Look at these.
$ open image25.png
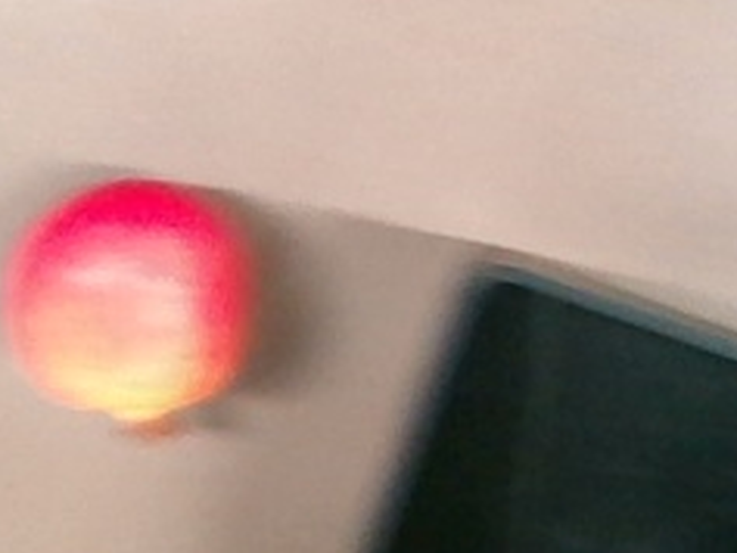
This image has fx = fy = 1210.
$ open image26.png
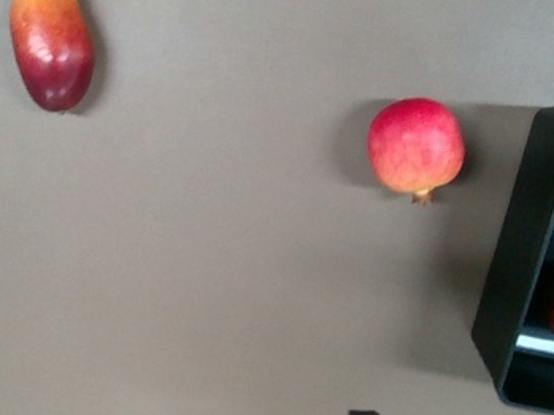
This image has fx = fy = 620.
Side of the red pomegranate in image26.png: right.
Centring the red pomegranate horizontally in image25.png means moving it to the right.
